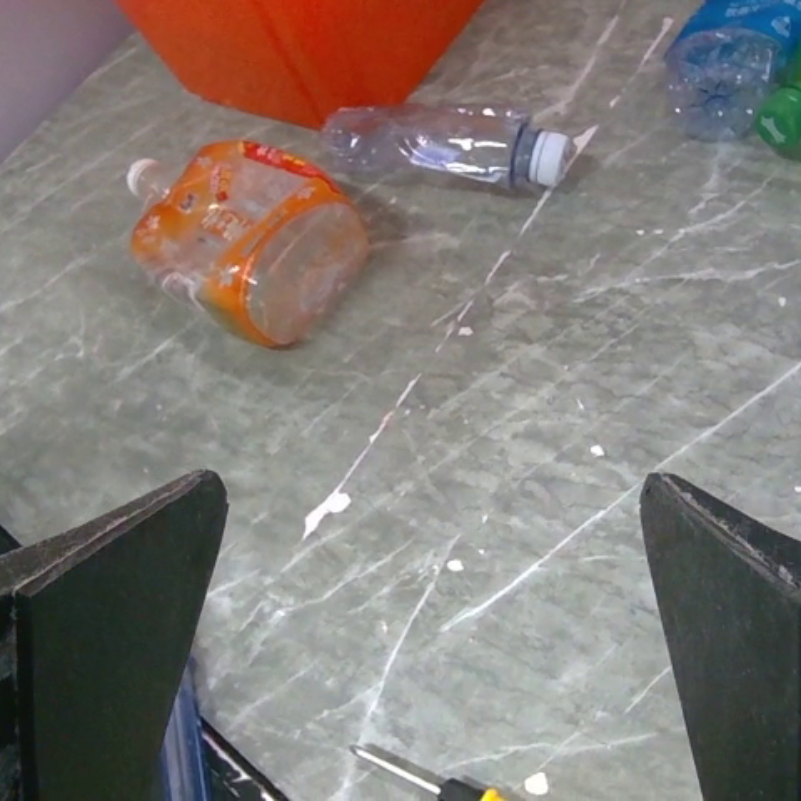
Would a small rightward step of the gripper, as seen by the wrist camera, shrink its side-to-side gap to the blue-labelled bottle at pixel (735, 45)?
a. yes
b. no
a.

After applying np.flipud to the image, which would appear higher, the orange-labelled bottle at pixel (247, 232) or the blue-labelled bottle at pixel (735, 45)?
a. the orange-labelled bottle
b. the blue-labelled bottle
a.

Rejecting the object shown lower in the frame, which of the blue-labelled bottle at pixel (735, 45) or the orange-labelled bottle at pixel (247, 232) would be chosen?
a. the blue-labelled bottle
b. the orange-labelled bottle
a.

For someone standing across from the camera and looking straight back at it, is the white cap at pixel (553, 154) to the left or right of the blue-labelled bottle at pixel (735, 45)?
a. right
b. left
a.

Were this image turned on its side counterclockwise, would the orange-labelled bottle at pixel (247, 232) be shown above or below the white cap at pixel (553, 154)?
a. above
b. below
b.

